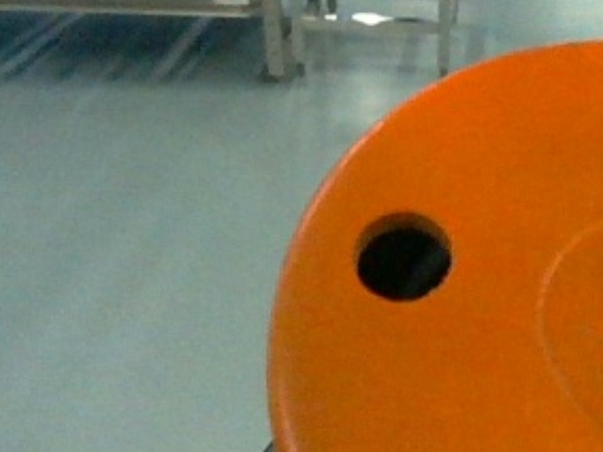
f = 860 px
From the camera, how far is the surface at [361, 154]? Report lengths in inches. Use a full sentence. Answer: In camera coordinates, the surface at [361, 154] has a depth of 3.6 inches.
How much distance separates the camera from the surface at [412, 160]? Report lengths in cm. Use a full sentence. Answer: The depth of the surface at [412, 160] is 8.7 centimetres.
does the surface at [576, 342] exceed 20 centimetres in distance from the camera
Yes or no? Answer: No.
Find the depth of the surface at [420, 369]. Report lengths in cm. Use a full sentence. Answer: In this image, the depth of the surface at [420, 369] is roughly 7.9 centimetres.
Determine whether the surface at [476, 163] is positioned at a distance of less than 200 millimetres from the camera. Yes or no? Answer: Yes.
